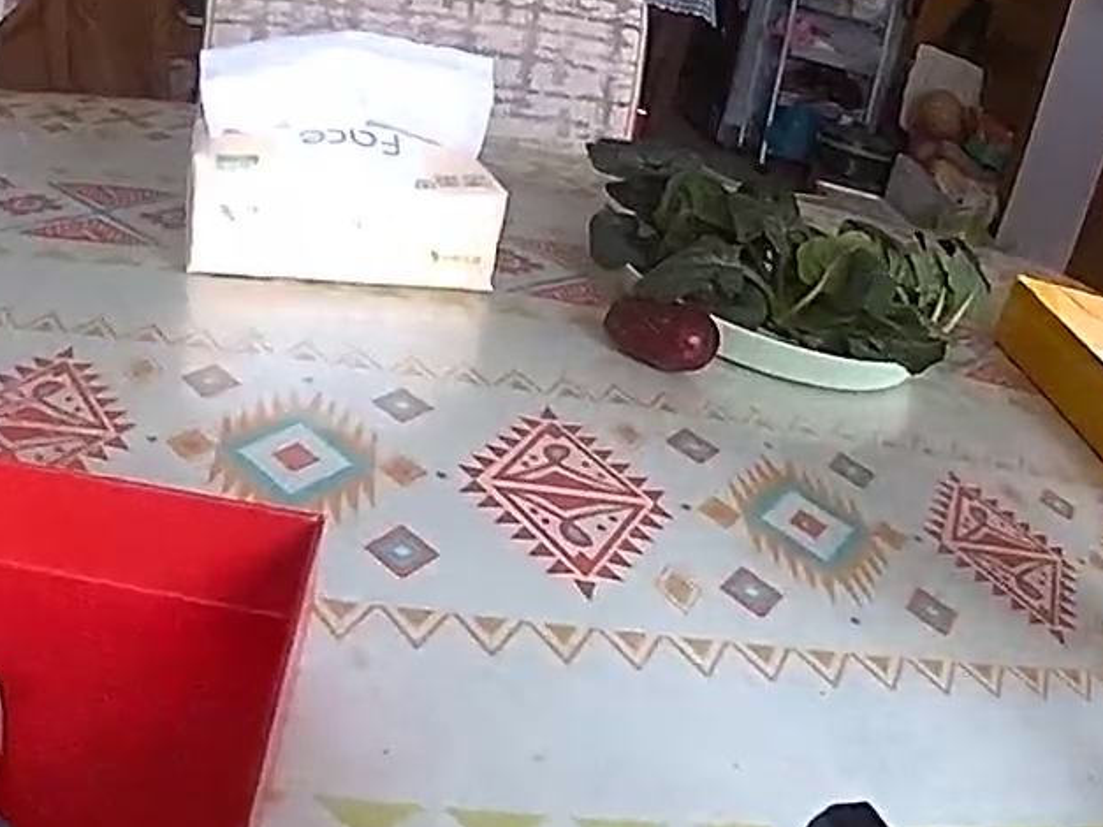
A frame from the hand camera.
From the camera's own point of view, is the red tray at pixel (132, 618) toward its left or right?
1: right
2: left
2

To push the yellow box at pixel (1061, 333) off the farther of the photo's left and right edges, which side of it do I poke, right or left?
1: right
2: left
1

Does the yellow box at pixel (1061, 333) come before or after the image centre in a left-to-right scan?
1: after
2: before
1

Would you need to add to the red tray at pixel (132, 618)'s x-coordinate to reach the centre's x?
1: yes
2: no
1

